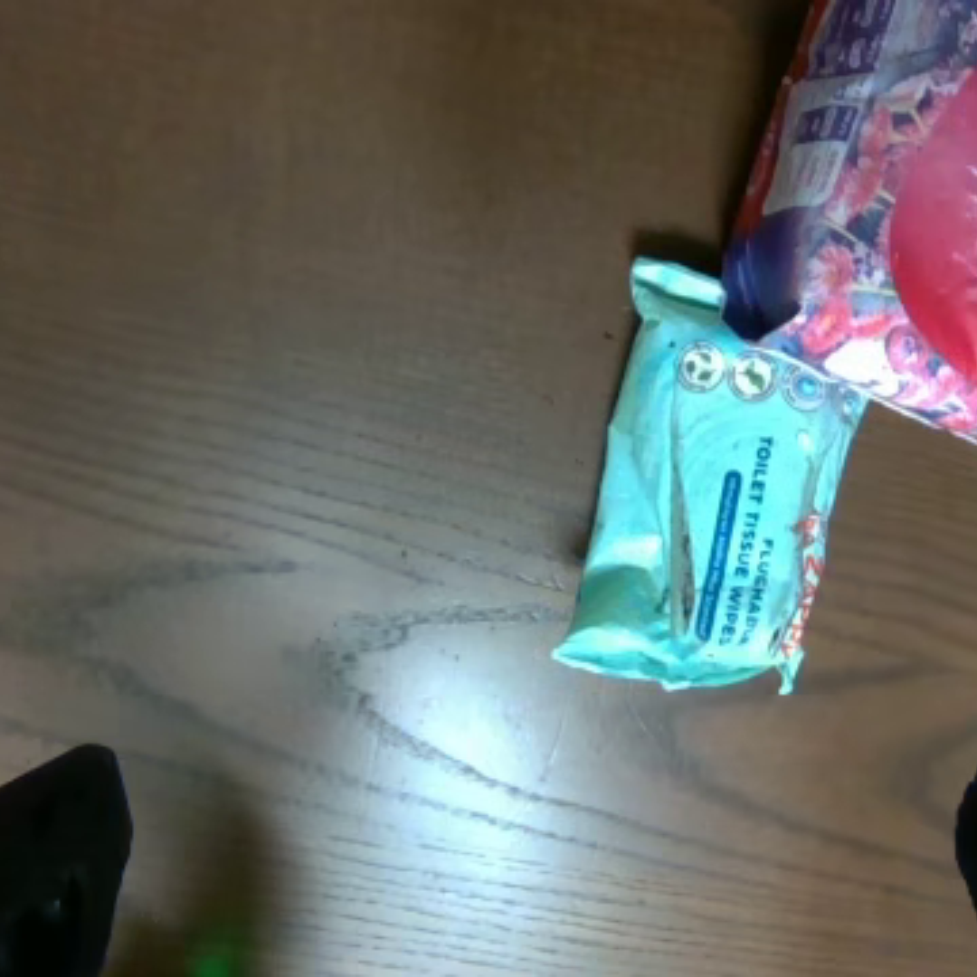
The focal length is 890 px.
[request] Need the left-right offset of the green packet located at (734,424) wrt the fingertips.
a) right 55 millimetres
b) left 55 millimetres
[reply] a) right 55 millimetres
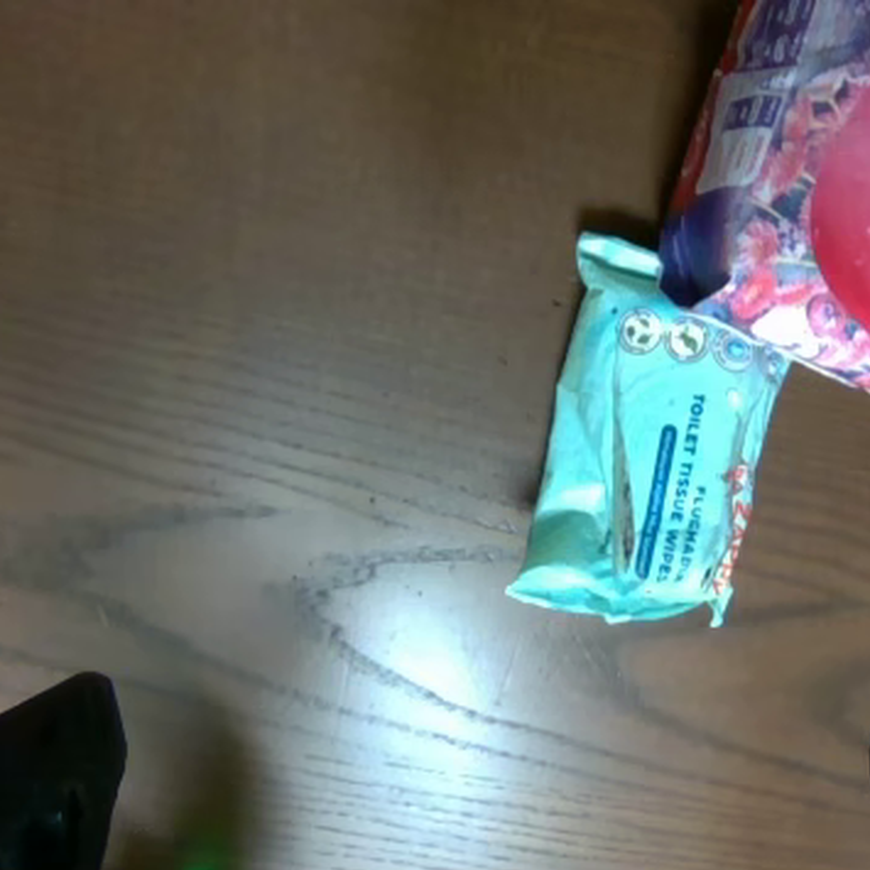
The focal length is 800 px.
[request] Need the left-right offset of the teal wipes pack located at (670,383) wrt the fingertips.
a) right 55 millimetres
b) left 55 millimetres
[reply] a) right 55 millimetres
